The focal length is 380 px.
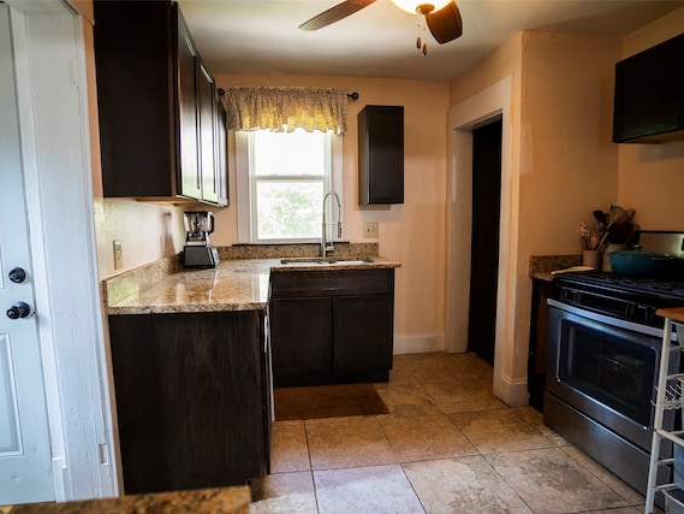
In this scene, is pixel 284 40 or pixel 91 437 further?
pixel 284 40

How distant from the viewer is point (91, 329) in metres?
1.49

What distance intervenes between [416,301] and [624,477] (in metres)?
1.90

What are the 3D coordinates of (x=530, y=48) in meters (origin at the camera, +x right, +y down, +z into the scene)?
(1.17, -1.29, 2.41)

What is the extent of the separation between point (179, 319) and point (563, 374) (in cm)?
205

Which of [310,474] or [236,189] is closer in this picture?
[310,474]

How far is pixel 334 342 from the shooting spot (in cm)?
281

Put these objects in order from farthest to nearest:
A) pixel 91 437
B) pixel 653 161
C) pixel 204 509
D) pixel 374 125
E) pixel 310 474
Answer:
pixel 374 125 > pixel 653 161 > pixel 310 474 > pixel 91 437 > pixel 204 509

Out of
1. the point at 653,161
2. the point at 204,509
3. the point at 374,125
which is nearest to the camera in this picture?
the point at 204,509

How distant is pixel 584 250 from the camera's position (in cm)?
250

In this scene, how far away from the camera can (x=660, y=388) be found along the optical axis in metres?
1.52

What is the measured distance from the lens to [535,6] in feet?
6.97

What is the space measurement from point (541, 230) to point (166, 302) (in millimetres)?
2257

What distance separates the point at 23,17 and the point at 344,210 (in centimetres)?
234

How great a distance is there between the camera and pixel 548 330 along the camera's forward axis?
90.5 inches

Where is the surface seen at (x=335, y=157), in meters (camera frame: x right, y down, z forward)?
(-0.06, -0.86, 3.27)

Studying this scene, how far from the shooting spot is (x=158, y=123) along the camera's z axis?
156 centimetres

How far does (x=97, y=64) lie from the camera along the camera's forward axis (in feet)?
4.92

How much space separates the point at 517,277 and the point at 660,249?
0.77 metres

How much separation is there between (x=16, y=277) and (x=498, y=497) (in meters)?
2.26

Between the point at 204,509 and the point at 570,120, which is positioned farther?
the point at 570,120

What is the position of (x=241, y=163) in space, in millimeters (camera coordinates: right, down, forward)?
(-845, -780, 3142)

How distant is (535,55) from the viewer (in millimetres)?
2417
